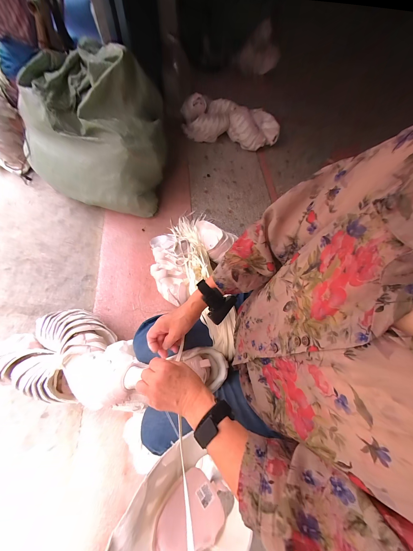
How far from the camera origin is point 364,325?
0.564 feet

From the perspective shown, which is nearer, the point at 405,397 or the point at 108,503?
the point at 405,397

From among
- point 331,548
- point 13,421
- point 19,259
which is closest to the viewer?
point 331,548

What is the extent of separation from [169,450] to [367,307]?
1.214ft

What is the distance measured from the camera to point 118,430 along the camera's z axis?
0.718 metres

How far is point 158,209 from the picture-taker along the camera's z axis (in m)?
1.108

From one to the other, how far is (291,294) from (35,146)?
1311 millimetres

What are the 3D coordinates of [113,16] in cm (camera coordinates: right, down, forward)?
(-36.7, -102.6, 73.1)

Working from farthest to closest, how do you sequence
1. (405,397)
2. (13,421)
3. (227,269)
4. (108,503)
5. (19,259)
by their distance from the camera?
(19,259), (13,421), (108,503), (227,269), (405,397)

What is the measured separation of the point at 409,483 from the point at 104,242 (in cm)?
119.4

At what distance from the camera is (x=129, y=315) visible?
87.6 centimetres

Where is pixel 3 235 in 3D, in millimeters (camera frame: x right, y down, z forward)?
(-1159, -231, 1052)

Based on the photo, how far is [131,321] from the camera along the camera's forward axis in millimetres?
863

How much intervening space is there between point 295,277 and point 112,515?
0.997m

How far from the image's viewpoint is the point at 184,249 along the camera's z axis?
887 mm

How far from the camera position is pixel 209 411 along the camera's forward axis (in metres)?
0.267

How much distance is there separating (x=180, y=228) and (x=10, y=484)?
48.92 inches

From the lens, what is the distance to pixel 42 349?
0.723 m

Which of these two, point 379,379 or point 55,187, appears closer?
point 379,379

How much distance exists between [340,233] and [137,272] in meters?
0.931

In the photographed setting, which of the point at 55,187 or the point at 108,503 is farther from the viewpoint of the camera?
the point at 55,187

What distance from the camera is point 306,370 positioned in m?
0.231

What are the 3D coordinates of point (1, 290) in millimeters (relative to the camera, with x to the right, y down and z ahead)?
(-1019, 75, 919)
